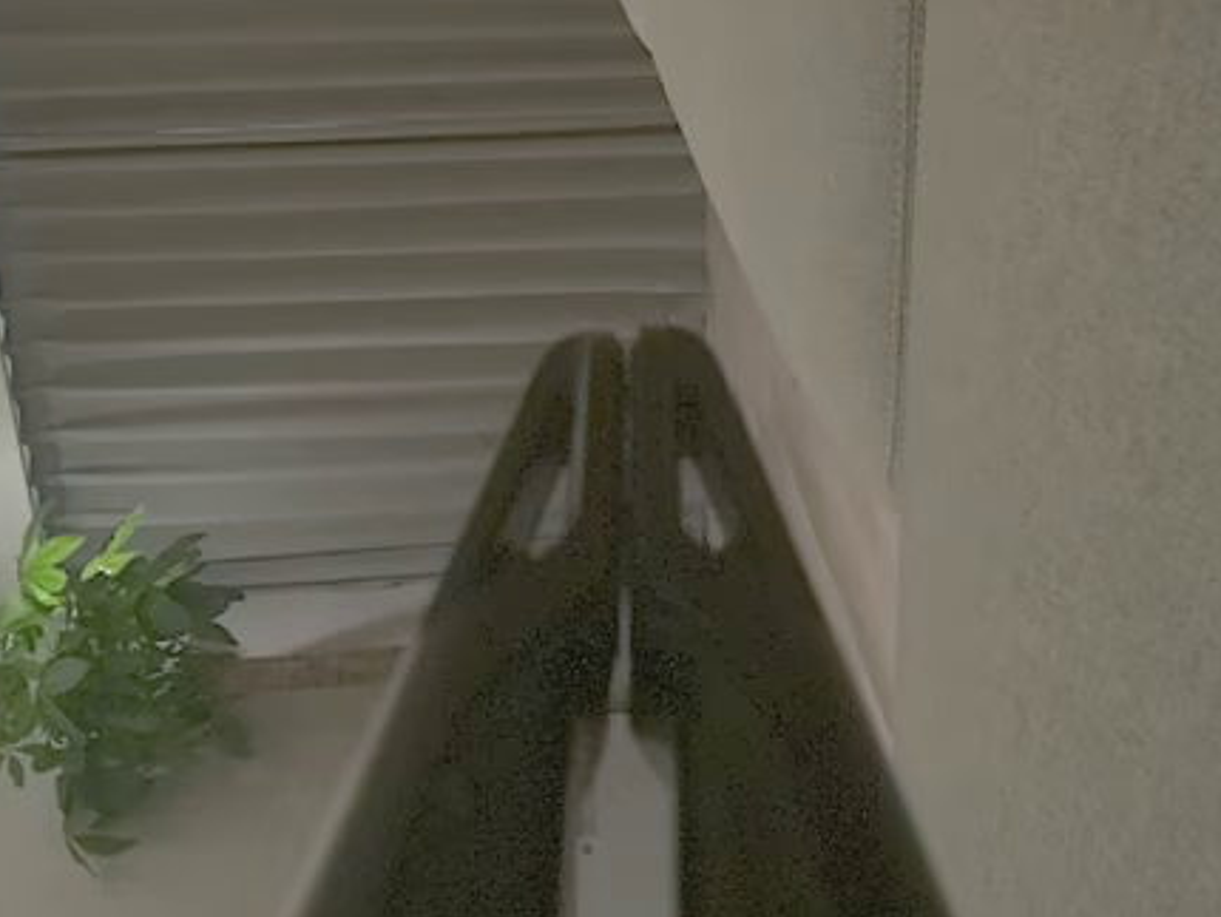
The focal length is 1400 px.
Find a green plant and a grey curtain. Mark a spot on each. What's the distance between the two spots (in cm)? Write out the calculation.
Green plant: pixel (97, 662), depth ~ 331.3 cm
Grey curtain: pixel (327, 66), depth ~ 377.7 cm
Offset in the image plane ~ 154.9 cm
Depth offset = 377.7 - 331.3 = 46.4 cm
Straight-line distance = sqrt(offset in the image plane**2 + depth offset**2) = sqrt(154.9**2 + 46.4**2) = 161.7 cm
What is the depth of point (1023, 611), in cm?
31.1
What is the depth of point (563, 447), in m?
0.092
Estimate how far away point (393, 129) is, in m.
3.856
